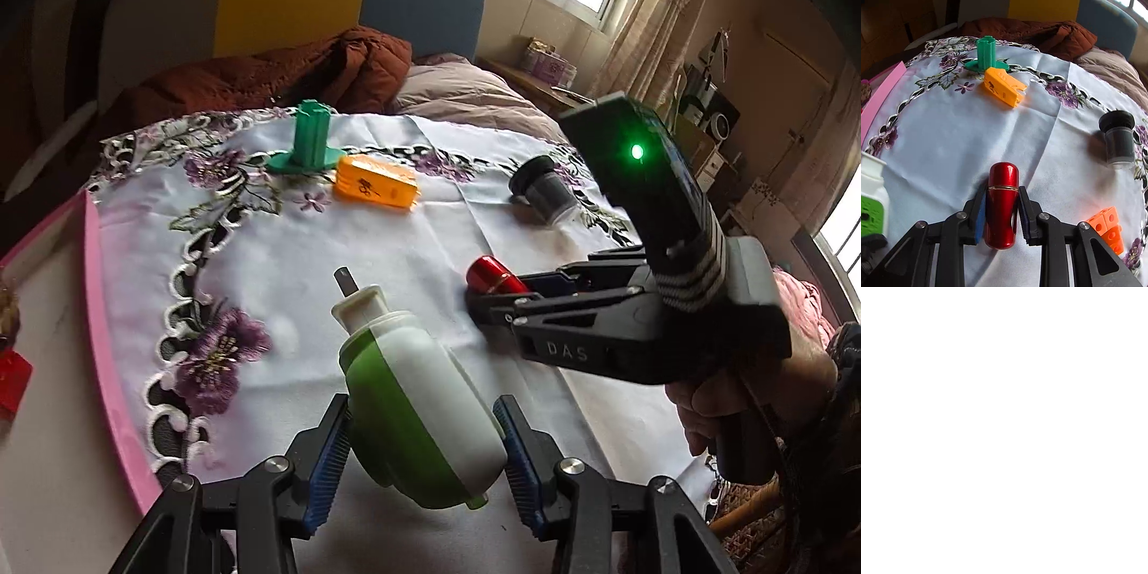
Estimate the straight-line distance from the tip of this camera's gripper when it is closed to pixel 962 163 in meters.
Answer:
0.05

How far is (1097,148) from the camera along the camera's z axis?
0.15 meters

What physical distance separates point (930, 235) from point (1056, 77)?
267 millimetres

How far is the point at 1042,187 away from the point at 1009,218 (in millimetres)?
48

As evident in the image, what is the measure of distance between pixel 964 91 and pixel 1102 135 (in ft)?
0.68

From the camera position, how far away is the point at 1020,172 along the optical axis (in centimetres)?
12.9

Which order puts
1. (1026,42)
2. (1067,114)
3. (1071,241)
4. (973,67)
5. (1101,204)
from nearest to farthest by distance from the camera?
(1071,241), (1101,204), (1067,114), (973,67), (1026,42)

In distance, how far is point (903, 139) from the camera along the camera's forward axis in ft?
0.45

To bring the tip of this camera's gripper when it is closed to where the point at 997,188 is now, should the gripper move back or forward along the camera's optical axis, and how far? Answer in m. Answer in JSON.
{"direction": "back", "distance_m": 0.025}

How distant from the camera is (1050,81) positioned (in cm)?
20.3

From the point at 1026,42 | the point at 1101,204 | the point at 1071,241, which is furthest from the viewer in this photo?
the point at 1026,42

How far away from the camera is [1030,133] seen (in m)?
0.15

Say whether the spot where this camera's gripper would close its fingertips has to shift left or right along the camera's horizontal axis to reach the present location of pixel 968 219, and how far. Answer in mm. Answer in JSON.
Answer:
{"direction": "left", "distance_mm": 20}

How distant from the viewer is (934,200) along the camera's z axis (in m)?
0.11

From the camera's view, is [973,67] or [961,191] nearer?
[961,191]

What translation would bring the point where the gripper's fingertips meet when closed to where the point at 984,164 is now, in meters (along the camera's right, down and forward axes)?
(-0.017, -0.027, 0.005)

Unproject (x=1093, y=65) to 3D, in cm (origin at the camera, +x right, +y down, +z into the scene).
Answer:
(30.0, -27.3, 33.2)

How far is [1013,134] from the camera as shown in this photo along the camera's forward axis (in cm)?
14.9

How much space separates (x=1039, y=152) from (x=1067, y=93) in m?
0.12

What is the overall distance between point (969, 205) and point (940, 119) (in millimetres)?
113

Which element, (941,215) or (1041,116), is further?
(1041,116)

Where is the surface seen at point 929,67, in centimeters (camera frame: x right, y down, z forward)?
(-15.6, -16.6, 22.3)

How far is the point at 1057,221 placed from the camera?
0.223 ft

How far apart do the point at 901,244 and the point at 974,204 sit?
57 millimetres

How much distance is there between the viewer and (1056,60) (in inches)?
9.78

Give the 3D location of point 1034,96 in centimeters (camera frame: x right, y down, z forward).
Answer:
(4.2, -6.7, 18.1)
